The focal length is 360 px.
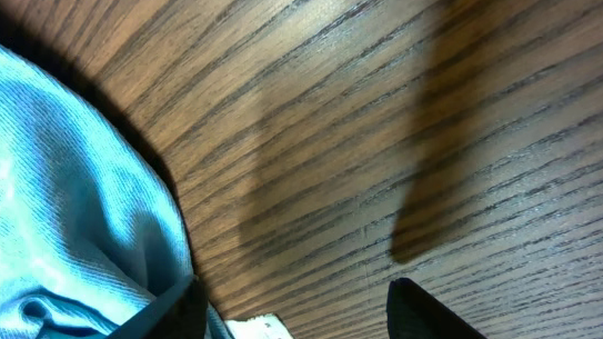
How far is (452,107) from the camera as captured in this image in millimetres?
80

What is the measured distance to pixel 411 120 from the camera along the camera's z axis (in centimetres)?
8.4

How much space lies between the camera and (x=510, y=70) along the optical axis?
0.074 metres

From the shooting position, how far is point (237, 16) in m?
0.083

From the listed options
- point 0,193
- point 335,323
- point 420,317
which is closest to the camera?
point 420,317

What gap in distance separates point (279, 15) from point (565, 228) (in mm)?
84

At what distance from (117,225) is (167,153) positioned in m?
0.025

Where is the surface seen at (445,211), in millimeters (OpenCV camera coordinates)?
(37, 11, 93)

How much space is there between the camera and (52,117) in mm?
94

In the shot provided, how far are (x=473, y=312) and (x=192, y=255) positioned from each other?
9.1 centimetres

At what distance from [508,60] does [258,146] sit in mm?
61

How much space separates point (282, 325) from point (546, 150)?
100mm

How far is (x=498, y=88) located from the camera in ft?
0.250

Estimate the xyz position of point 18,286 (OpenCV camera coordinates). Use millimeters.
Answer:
(-81, 33, 101)

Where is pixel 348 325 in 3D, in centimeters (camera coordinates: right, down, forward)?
(1.6, 5.2, 12.2)

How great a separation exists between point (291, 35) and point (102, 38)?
0.173 feet

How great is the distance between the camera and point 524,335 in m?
0.105

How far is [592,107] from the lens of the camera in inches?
2.89

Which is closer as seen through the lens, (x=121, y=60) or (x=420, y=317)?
(x=420, y=317)

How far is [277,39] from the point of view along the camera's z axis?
0.272 ft

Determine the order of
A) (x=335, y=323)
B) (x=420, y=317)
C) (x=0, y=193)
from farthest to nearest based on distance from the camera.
(x=335, y=323) > (x=0, y=193) > (x=420, y=317)

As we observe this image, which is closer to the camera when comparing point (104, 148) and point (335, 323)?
point (104, 148)

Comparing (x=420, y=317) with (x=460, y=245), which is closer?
(x=420, y=317)
